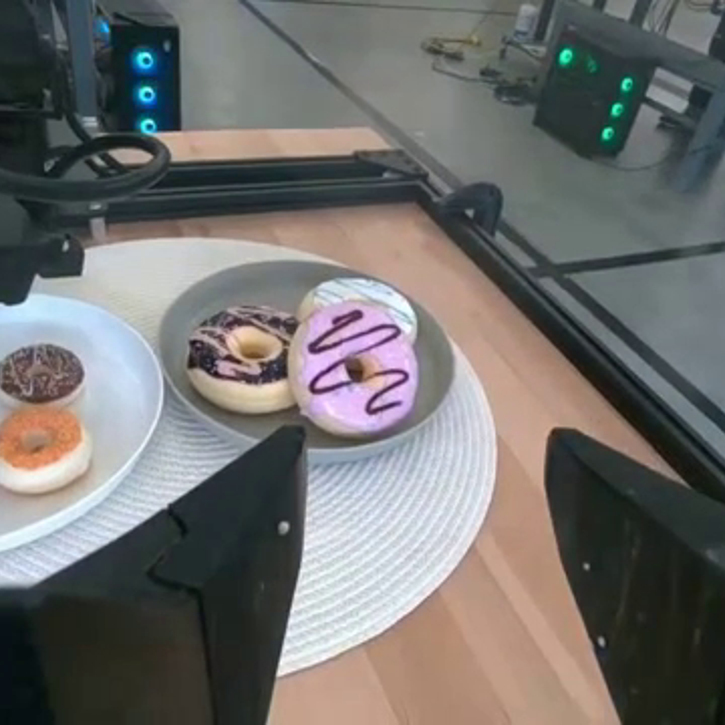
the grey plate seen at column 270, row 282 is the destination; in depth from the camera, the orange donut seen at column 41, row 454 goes farther
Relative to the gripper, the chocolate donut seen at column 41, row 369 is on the left.
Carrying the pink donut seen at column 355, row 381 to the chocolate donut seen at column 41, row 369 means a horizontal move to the left in the frame.
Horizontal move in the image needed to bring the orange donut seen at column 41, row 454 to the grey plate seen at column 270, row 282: right.
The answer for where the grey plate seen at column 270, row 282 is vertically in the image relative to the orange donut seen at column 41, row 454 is up.
